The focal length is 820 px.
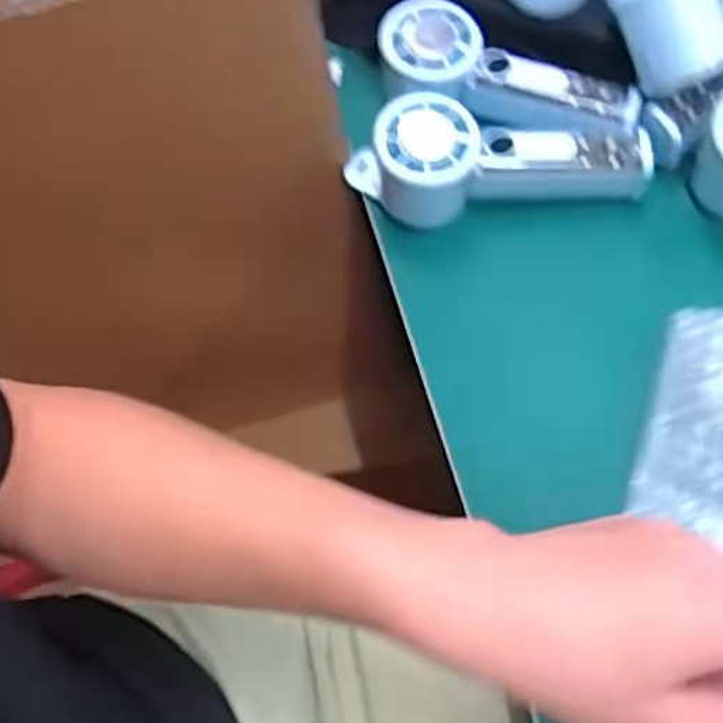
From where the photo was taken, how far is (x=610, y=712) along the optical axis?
0.949ft

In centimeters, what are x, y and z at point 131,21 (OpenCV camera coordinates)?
(-9.5, -14.1, 33.9)

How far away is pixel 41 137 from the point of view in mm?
382

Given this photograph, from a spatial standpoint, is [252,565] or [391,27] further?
[391,27]

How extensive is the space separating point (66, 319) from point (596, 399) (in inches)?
12.42

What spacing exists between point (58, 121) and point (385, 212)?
0.618 feet

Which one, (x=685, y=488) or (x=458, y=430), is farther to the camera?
(x=458, y=430)

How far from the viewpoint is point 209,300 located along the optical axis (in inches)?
19.66

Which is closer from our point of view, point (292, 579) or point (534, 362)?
point (292, 579)

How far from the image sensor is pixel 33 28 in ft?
1.114

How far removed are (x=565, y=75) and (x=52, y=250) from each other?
0.298 metres

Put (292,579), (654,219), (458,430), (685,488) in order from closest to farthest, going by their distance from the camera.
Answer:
(292,579) → (685,488) → (654,219) → (458,430)

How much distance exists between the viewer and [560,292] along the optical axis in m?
0.486

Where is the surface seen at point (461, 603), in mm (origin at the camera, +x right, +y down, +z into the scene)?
(37, 87, 303)

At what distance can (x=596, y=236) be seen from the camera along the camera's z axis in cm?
46.6

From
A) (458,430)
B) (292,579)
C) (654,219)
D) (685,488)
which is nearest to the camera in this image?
(292,579)

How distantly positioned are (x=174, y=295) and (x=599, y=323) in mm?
254

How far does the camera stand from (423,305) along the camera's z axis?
503mm

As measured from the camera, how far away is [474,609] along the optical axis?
302 millimetres

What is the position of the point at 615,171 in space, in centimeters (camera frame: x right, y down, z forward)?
(14.3, -10.8, 44.7)

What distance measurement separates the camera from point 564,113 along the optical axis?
0.461m

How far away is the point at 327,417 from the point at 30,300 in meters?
0.205

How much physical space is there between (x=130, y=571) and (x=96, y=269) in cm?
17.0
